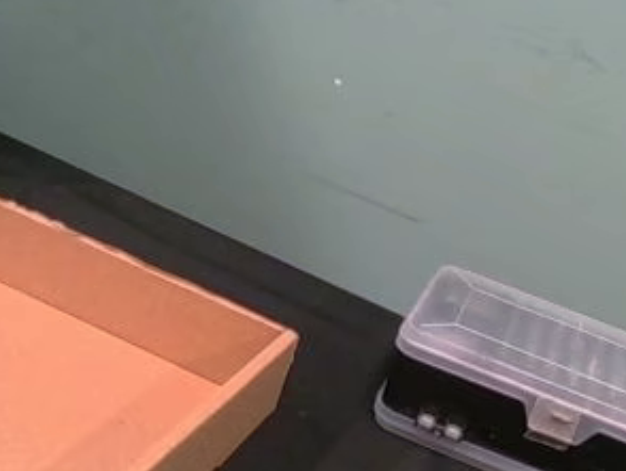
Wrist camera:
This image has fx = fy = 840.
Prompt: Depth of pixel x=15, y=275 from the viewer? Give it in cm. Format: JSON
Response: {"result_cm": 39.6}

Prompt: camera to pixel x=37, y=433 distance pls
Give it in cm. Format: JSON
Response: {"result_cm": 31.6}

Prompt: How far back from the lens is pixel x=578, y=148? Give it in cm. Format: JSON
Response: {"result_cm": 66.0}

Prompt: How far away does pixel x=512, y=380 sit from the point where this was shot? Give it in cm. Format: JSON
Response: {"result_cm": 34.2}

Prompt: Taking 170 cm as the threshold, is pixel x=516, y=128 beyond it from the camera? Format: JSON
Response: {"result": false}

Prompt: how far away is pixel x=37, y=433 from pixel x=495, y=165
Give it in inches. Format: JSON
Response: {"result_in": 18.7}

